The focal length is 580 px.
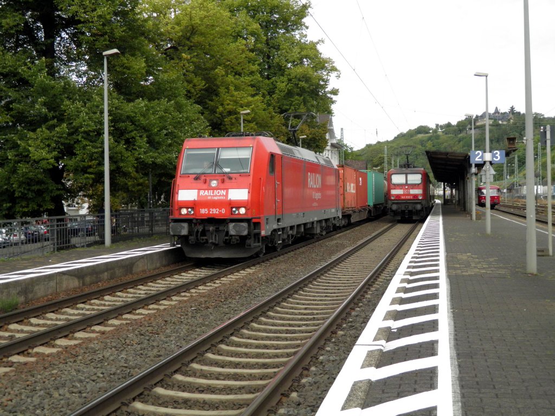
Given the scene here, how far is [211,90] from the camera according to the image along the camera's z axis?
103ft

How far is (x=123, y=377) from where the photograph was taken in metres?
5.86

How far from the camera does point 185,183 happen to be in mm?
14938

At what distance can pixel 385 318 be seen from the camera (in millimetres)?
7801

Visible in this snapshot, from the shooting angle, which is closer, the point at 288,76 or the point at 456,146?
the point at 288,76

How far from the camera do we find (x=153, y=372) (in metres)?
5.69

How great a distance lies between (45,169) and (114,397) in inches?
590

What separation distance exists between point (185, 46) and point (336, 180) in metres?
10.9

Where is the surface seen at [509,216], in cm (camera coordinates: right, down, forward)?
(1657, 60, 4122)

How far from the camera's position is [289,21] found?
38.9m

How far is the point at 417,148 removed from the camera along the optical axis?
233 ft

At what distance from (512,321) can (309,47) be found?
108ft

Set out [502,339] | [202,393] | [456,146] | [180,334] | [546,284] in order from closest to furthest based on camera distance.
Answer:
[202,393] < [502,339] < [180,334] < [546,284] < [456,146]

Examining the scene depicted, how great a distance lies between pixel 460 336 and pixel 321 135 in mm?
35930

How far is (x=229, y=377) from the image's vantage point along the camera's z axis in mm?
5926

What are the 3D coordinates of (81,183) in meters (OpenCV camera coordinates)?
(-6.97, -0.88, 20.55)

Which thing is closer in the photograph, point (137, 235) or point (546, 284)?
point (546, 284)

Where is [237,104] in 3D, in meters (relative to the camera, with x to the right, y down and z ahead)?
(-2.09, -5.45, 30.36)

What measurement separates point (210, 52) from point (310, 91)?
33.7 feet

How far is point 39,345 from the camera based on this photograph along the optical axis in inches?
286

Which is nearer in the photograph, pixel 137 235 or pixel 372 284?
pixel 372 284

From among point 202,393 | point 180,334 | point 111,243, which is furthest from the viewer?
point 111,243

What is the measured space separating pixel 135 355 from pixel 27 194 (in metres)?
13.9
